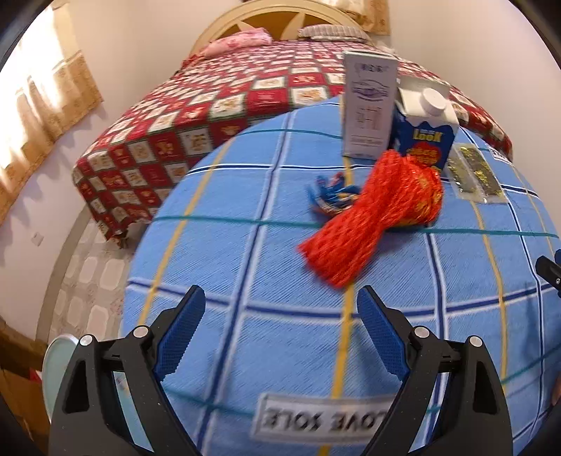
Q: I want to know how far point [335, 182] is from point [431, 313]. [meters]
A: 0.136m
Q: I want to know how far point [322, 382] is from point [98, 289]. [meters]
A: 1.323m
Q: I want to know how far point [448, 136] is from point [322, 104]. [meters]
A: 0.211m
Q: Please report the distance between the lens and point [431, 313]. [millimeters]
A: 126mm
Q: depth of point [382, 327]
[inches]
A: 3.2in
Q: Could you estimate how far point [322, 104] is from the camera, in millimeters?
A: 309mm
